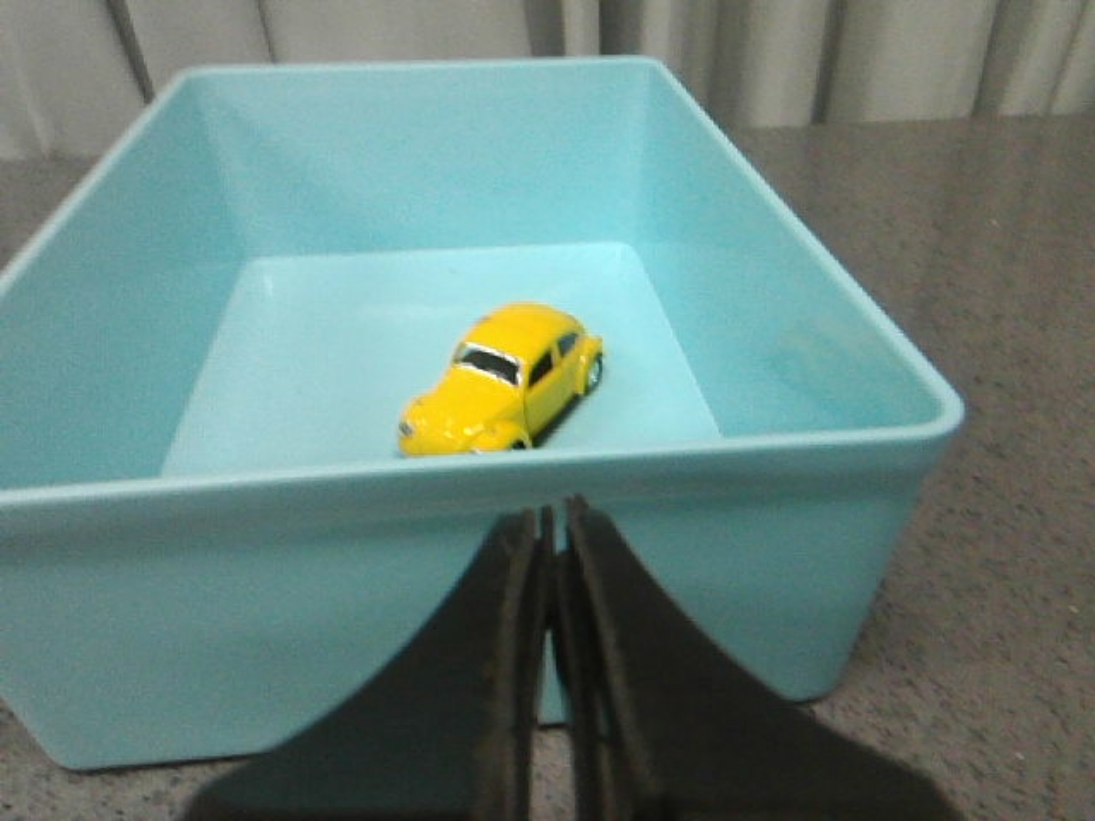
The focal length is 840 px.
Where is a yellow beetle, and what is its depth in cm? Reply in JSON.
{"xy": [526, 358], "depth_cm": 32.1}
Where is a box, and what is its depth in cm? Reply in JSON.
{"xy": [267, 269], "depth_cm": 46.1}
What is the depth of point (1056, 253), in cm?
48.3
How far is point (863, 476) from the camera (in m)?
0.187
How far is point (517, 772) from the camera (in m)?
0.072
